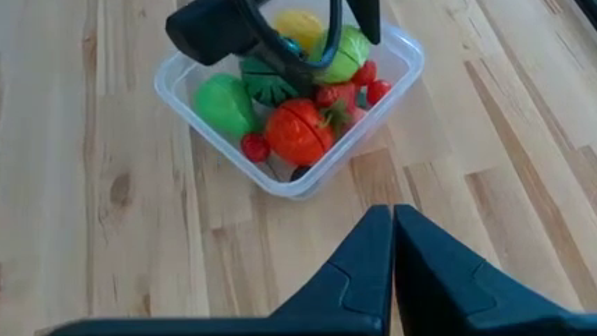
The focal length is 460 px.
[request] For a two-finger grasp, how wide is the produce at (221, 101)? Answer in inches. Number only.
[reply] 1.7
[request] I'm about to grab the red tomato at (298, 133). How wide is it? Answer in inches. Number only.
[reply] 1.7
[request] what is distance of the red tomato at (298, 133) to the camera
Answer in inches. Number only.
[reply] 13.7
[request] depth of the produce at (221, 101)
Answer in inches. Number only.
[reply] 14.8
